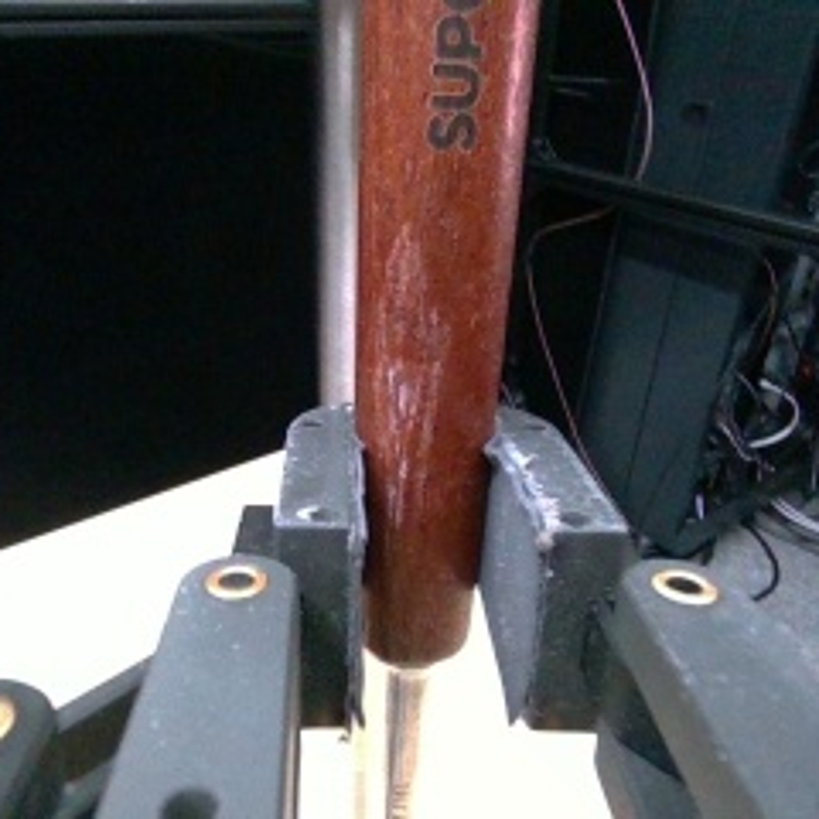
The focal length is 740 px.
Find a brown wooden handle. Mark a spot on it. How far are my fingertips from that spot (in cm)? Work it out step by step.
Where the fingertips would meet: pixel (402, 452), depth ≈ 11.2 cm
Brown wooden handle: pixel (448, 56), depth ≈ 7.4 cm
Forward = object depth - fingertip depth = 7.4 - 11.2 = -3.8 cm
Right of the fingertips ≈ 0.2 cm
Down from the fingertips ≈ -4.2 cm
Distance = √(forward² + right² + down²) = √((-3.8)² + 0.2² + (-4.2)²) = 5.7 cm
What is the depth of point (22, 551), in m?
0.555
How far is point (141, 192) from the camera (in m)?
1.085
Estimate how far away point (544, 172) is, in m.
1.315
